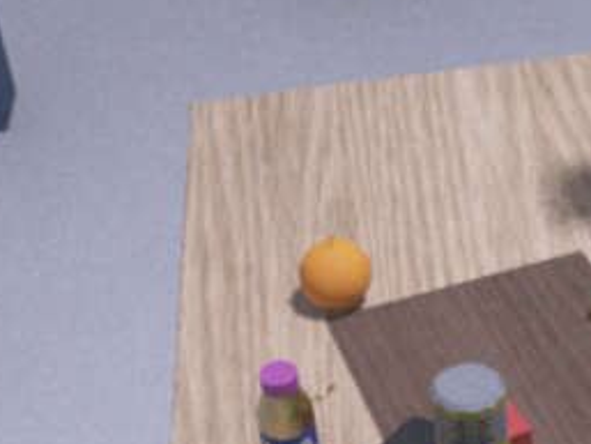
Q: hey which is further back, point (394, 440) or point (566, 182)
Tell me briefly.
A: Between point (394, 440) and point (566, 182), the greater distance from the camera belongs to point (566, 182).
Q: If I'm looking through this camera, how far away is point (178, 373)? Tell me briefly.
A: The distance from the camera to point (178, 373) is 146 cm.
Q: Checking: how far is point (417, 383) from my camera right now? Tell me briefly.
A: Along the camera's viewing axis, point (417, 383) is 140 cm out.
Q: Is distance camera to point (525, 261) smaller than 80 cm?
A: No.
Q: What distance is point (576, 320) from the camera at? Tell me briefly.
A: From the viewpoint of this photo, point (576, 320) is 144 cm away.
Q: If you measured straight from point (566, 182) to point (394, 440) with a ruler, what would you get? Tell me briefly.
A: A string stretched from point (566, 182) to point (394, 440) would measure 40 cm.
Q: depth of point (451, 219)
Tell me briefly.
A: Point (451, 219) appears at a camera distance of 160 cm.
